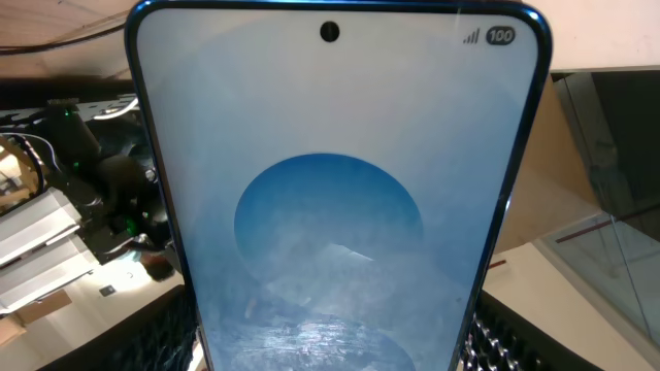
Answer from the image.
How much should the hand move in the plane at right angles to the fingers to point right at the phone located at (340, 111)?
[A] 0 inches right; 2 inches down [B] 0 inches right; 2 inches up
[B] 0 inches right; 2 inches up
